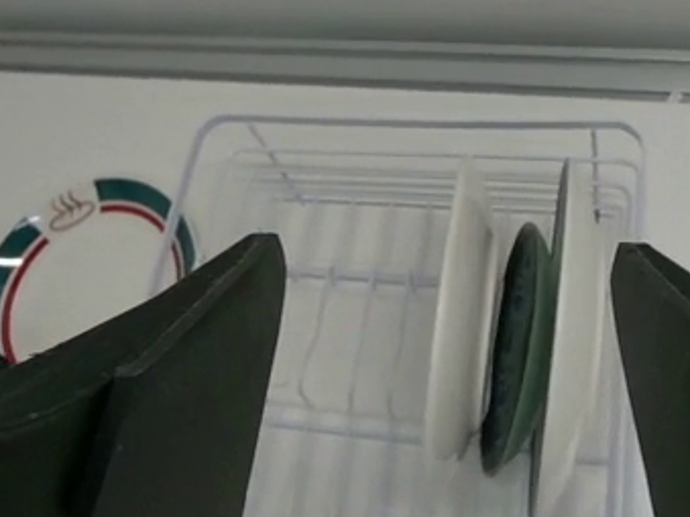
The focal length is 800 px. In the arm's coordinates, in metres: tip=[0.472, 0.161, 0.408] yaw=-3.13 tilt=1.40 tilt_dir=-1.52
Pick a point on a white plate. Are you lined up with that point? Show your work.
White plate: at (467, 288)
Where the gripper would land if it went straight down: (574, 477)
Offset right in the picture ≈ -0.044 m
Offset up in the picture ≈ 0.087 m
Picture right, in the arm's axes = (cos(yaw), sin(yaw)) = (cos(-3.13), sin(-3.13)) = (-1.000, -0.012)
Picture up, in the arm's axes = (-sin(yaw), cos(yaw)) = (0.012, -1.000)
Move = offset right × picture right + offset up × picture up = -0.044 × (-1.000, -0.012) + 0.087 × (0.012, -1.000) = (0.045, -0.086) m
Target = tip + move = (0.472, 0.161) + (0.045, -0.086) = (0.517, 0.075) m
Distance to move = √(0.045² + (-0.086)²) = 0.097 m
Lined up (within 0.02 m)? 0.097 ≥ 0.02, so no
